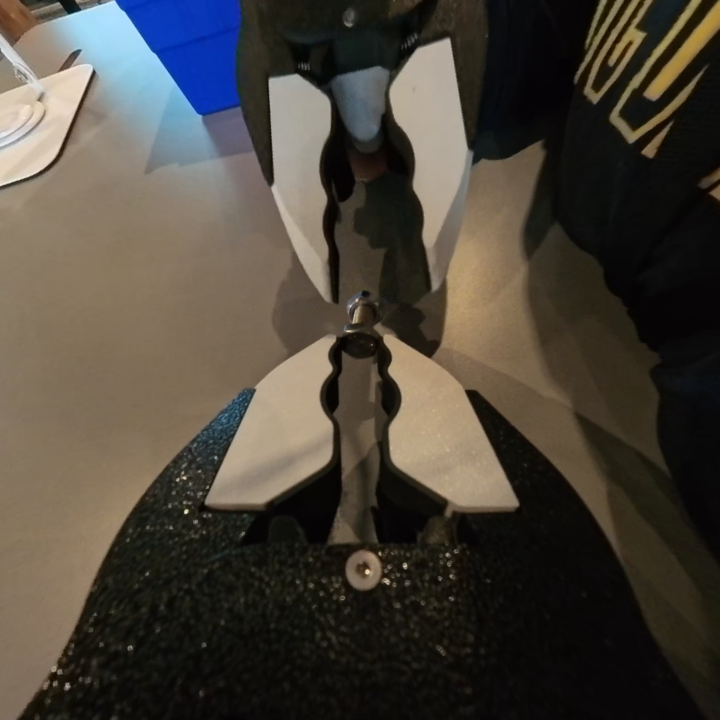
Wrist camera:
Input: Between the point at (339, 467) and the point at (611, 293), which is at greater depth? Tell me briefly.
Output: Looks like the point at (611, 293).
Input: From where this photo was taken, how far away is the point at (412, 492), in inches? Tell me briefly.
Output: It's 2.7 inches away.
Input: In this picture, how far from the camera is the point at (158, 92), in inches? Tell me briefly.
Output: I'd estimate 13.4 inches.
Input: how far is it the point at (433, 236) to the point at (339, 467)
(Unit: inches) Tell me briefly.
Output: My estimate is 3.9 inches.
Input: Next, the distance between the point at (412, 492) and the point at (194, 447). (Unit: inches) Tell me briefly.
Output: It's about 2.1 inches.
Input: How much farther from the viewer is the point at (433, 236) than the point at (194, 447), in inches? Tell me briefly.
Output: I'd say 2.0 inches.
